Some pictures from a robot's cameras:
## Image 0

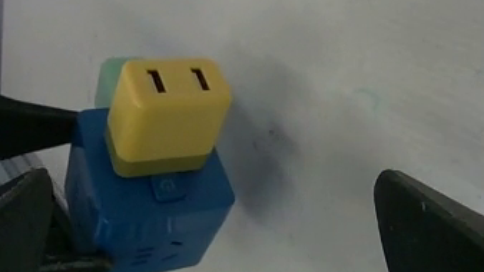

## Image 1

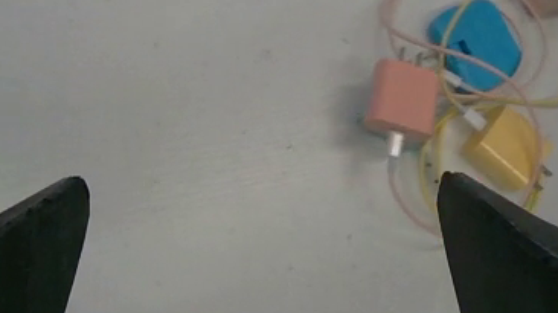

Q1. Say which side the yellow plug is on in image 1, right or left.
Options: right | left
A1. right

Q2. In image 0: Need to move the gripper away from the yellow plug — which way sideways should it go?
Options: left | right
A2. right

